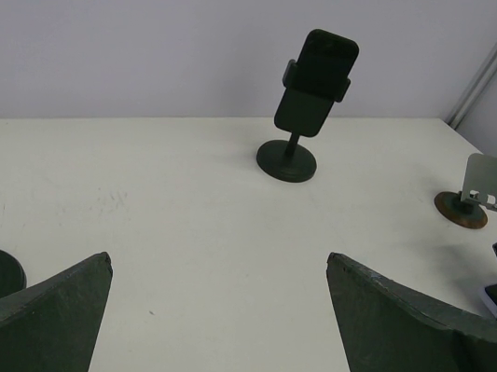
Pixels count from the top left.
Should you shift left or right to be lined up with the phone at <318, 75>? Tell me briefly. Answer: To center on the phone at <318, 75>, the arm must translate right.
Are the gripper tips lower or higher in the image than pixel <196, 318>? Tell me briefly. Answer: In the image, the gripper tips appear higher than pixel <196, 318>.
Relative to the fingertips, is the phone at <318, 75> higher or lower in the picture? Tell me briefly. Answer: The phone at <318, 75> is higher in the picture.
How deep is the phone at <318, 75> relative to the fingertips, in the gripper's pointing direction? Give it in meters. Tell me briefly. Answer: Along the tool axis, the phone at <318, 75> sits beyond the tool tip by 0.402 m.
